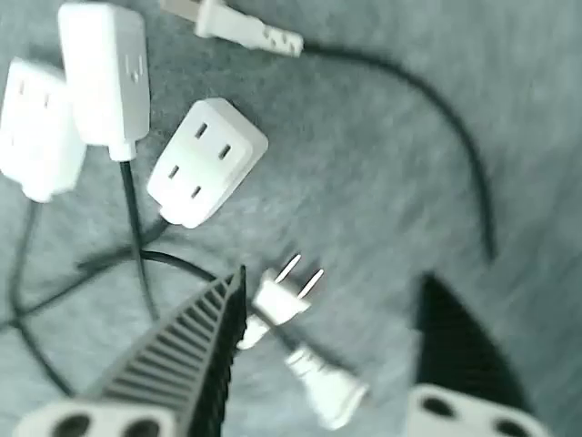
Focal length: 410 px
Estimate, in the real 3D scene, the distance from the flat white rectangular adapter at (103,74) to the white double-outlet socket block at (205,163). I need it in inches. 1.9 in
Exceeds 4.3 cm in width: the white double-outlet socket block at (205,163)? nope
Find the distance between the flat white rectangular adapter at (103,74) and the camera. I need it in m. 0.148 m
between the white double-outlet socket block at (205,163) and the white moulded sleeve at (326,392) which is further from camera the white moulded sleeve
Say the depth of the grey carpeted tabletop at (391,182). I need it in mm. 158 mm
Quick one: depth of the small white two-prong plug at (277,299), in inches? 7.0 in
